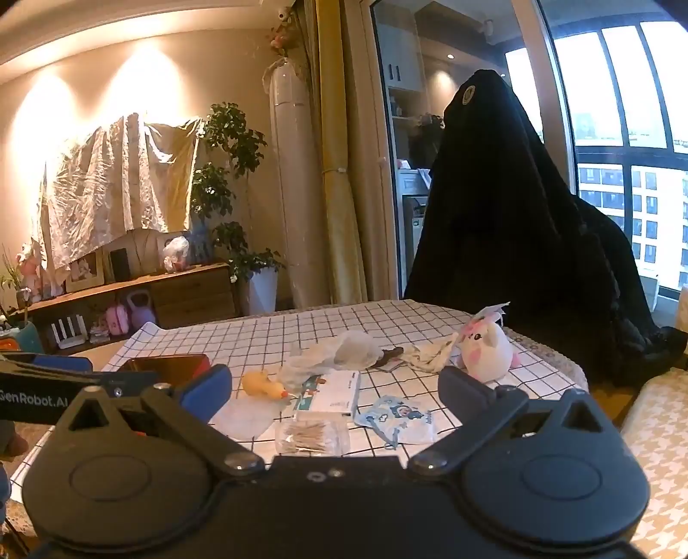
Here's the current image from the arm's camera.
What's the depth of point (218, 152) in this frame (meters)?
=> 1.839m
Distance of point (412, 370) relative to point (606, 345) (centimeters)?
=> 49.3cm
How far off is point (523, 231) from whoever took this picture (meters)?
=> 0.725m
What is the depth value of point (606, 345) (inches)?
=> 21.3in
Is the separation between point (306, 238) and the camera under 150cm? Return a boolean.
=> False
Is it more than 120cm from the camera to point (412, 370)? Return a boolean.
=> False
